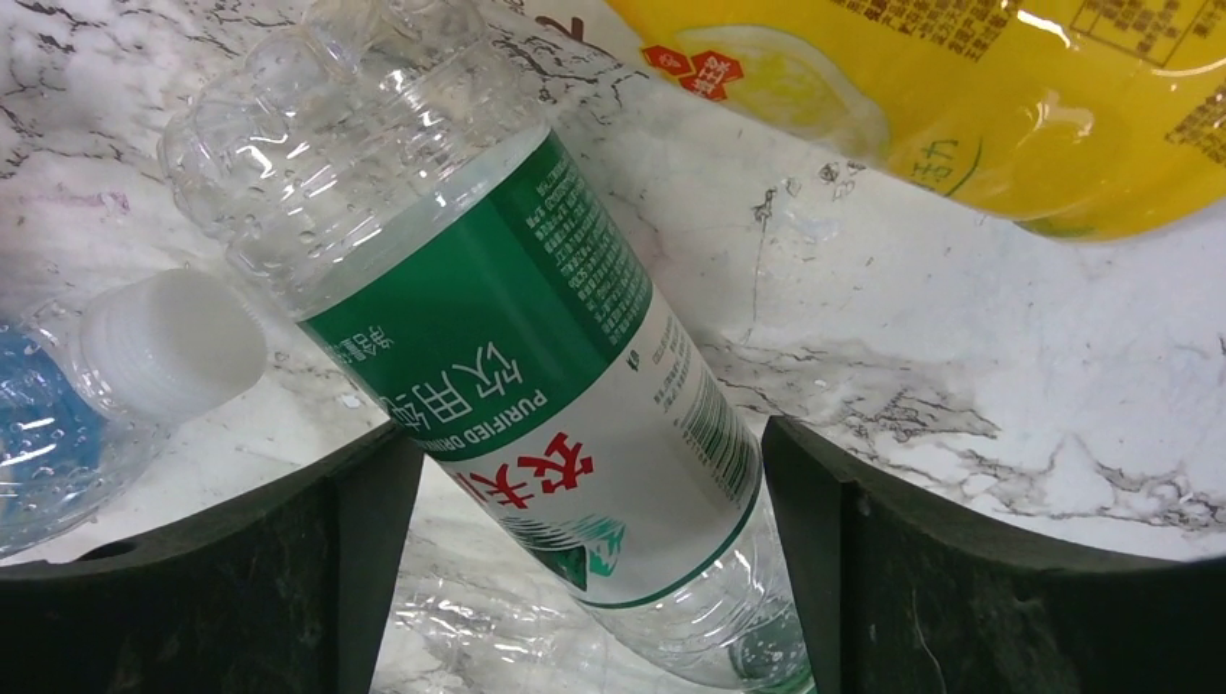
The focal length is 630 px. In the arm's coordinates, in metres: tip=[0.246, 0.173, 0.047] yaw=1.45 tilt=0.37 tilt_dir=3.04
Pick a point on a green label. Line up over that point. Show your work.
Green label: at (483, 333)
Going straight down, the gripper lands at: (588, 428)
Offset right in the image ≈ -0.015 m
Offset up in the image ≈ 0.041 m
Image right, in the arm's axes = (cos(yaw), sin(yaw)) = (cos(1.45), sin(1.45)) = (0.121, 0.993)
Image up, in the arm's axes = (-sin(yaw), cos(yaw)) = (-0.993, 0.121)
Move = offset right · image right + offset up · image up = -0.015 · (0.121, 0.993) + 0.041 · (-0.993, 0.121) = (-0.043, -0.010) m
Goal = tip + move = (0.246, 0.173) + (-0.043, -0.010) = (0.203, 0.163) m
Length of the move = √((-0.043)² + (-0.010)²) = 0.044 m
Lined up to begin with (within 0.02 m)? 0.044 ≥ 0.02, so no
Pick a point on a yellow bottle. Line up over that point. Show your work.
Yellow bottle: at (1035, 107)
Going straight down, the gripper lands at: (588, 428)
Offset right in the image ≈ 0.062 m
Offset up in the image ≈ 0.076 m
Image right, in the arm's axes = (cos(yaw), sin(yaw)) = (cos(1.45), sin(1.45)) = (0.121, 0.993)
Image up, in the arm's axes = (-sin(yaw), cos(yaw)) = (-0.993, 0.121)
Move = offset right · image right + offset up · image up = 0.062 · (0.121, 0.993) + 0.076 · (-0.993, 0.121) = (-0.068, 0.071) m
Goal = tip + move = (0.246, 0.173) + (-0.068, 0.071) = (0.178, 0.244) m
Length of the move = √((-0.068)² + 0.071²) = 0.098 m
Lined up to begin with (within 0.02 m)? 0.098 ≥ 0.02, so no
